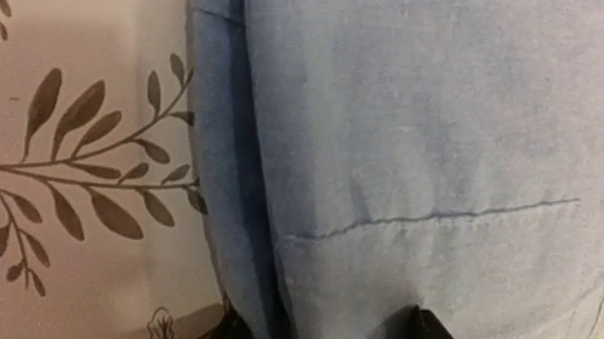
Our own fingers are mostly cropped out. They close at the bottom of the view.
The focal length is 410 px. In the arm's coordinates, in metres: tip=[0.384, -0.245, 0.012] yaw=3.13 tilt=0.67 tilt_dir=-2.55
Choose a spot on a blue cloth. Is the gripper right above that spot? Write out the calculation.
Blue cloth: pixel (423, 21)
Going straight down, the gripper lands at: (328, 326)
Offset right in the image ≈ 0.034 m
Offset up in the image ≈ 0.076 m
Image right, in the arm's axes = (cos(yaw), sin(yaw)) = (cos(3.13), sin(3.13)) = (-1.000, 0.012)
Image up, in the arm's axes = (-sin(yaw), cos(yaw)) = (-0.012, -1.000)
Move = offset right * image right + offset up * image up = 0.034 * (-1.000, 0.012) + 0.076 * (-0.012, -1.000) = (-0.035, -0.076) m
New position = tip + move = (0.384, -0.245) + (-0.035, -0.076) = (0.349, -0.321) m
Distance to move = sqrt((-0.035)^2 + (-0.076)^2) = 0.084 m
Lined up (within 0.02 m)? 0.084 >= 0.02, so no
